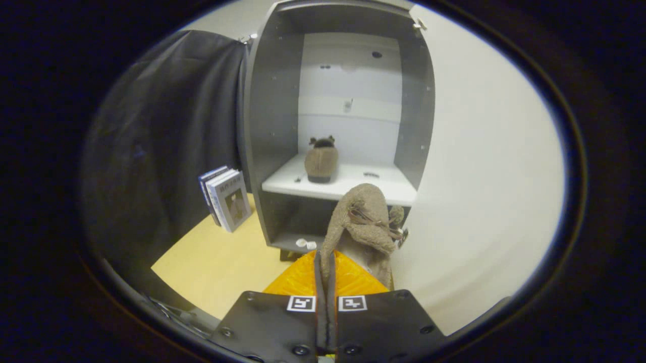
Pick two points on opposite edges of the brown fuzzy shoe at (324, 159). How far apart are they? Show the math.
True size ≈ 6.4 cm
Opposite edges: (305, 159), (337, 159)
Size in the image = 337 − 305 = 32 px
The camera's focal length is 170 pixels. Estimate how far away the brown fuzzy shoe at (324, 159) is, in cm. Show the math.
Distance from the camera = focal length × true size / size in the image = 170 × 6.4 / 32 = 34.0 cm
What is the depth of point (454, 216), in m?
0.172
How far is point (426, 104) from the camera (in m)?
0.249
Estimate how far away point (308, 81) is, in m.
0.410
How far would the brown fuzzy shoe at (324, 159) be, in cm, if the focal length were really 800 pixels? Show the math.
Distance from the camera = focal length × true size / size in the image = 800 × 6.4 / 32 = 160.0 cm
